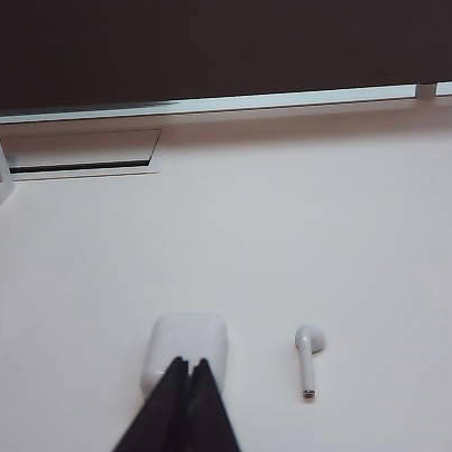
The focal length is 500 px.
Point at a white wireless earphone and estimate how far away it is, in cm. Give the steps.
Position in the image: (308, 335)
Edges: (310, 325), (310, 399)
Span in pixels = 399 - 325 = 74 px
True span ≈ 4.2 cm
Distance = focal length × true span / span in pixels = 500 × 4.2 / 74 = 28.4 cm
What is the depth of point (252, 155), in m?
0.519
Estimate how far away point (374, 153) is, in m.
0.505
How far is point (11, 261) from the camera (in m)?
0.388
